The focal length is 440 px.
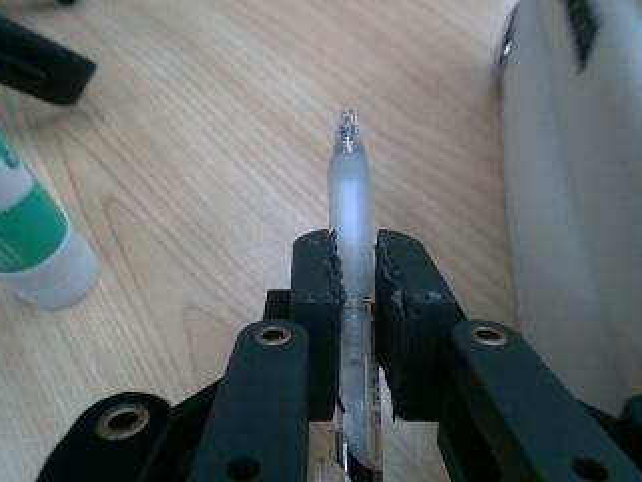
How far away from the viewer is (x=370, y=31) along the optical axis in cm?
23.6

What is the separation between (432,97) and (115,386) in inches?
7.00

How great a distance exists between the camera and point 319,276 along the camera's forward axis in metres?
0.08

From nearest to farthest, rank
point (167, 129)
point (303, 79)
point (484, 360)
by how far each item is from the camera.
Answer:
1. point (484, 360)
2. point (167, 129)
3. point (303, 79)

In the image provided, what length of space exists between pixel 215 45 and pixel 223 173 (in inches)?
3.53

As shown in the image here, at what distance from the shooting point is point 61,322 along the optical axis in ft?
0.46

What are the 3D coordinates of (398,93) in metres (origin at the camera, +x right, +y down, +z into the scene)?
(0.037, -0.070, 0.208)

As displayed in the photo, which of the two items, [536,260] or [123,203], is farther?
[123,203]

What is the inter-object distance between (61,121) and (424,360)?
19.0cm

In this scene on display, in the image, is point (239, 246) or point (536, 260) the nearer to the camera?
point (536, 260)

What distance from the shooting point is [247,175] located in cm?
17.7

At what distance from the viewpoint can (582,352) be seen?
0.10 metres

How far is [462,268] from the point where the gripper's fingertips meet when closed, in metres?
0.06

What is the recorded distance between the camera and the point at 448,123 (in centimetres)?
19.8

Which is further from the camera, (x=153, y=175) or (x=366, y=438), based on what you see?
(x=153, y=175)

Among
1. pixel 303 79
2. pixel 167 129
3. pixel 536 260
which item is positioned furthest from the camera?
pixel 303 79

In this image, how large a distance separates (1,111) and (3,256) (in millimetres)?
117

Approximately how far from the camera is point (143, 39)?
0.23m

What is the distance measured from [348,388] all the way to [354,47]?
191 mm

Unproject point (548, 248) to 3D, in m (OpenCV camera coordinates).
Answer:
(0.068, 0.002, 0.130)

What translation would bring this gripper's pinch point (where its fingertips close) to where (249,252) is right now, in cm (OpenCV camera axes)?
(-3.4, -0.2, 4.4)

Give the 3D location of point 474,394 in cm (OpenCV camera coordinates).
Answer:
(2.2, 2.2, 6.2)

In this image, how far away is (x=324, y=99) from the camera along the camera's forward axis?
0.669ft

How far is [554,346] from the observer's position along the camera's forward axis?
120 millimetres

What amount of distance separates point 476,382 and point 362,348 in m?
0.03

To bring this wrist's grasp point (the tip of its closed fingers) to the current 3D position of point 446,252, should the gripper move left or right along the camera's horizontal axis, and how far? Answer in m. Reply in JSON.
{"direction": "right", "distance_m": 0.038}

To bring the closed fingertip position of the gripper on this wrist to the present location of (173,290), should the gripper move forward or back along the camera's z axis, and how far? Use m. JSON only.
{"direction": "forward", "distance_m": 0.035}
